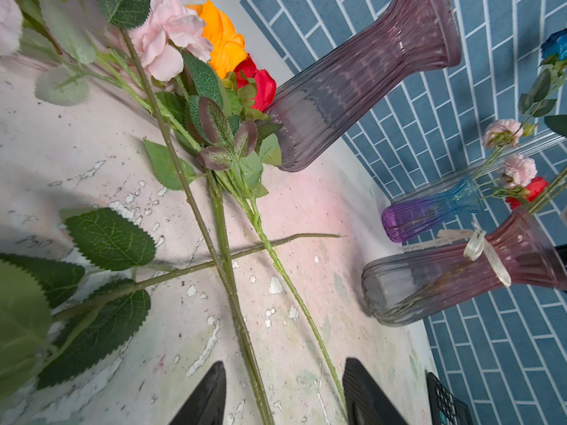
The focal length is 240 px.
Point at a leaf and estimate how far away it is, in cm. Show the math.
Location: (61, 87)
Edge pixels: (57, 104), (68, 69)
Size in the image = √((68 − 57)² + (104 − 69)²) = 37 px
Real size ≈ 2.2 cm
Distance from the camera = focal length × real size ÷ size in the image = 240 × 2.2 ÷ 37 = 14.3 cm
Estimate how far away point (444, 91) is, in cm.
58.7
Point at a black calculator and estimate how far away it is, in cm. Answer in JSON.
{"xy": [441, 399], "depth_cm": 52.8}
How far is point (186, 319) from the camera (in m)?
0.17
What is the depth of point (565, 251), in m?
0.28
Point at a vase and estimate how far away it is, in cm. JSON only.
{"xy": [408, 43], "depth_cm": 23.0}
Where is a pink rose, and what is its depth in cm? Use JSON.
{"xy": [174, 22], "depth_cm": 17.1}
